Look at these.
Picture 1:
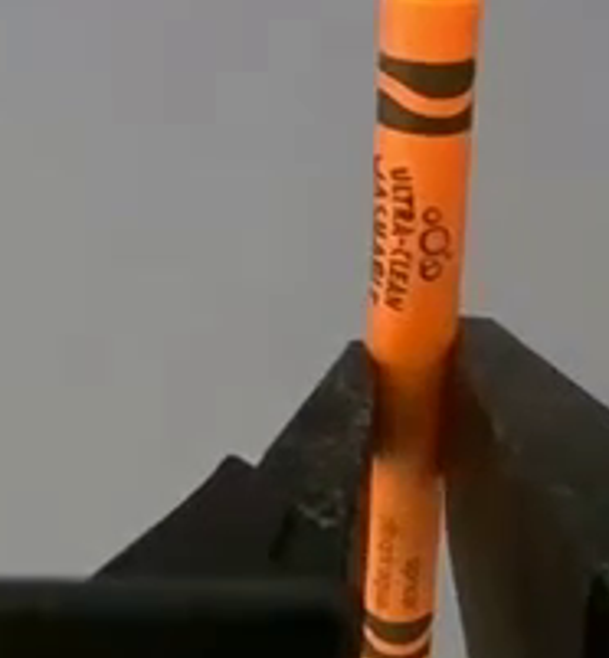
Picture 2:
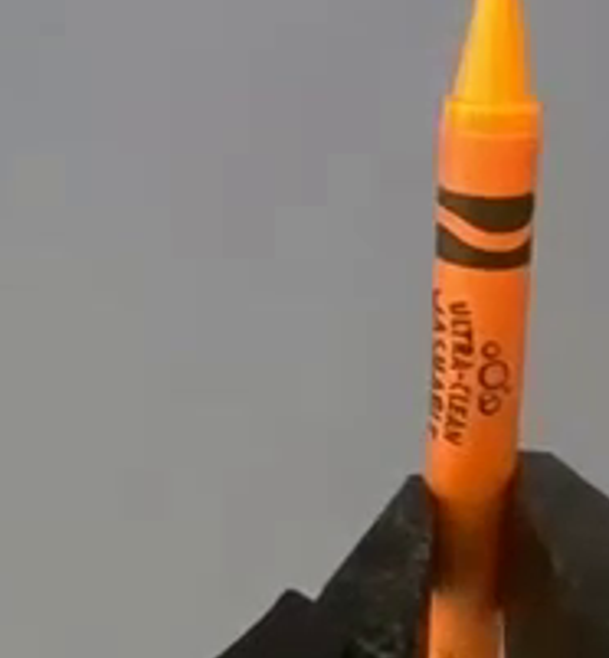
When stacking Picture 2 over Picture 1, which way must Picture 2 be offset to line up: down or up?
up
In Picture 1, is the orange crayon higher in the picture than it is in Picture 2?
yes
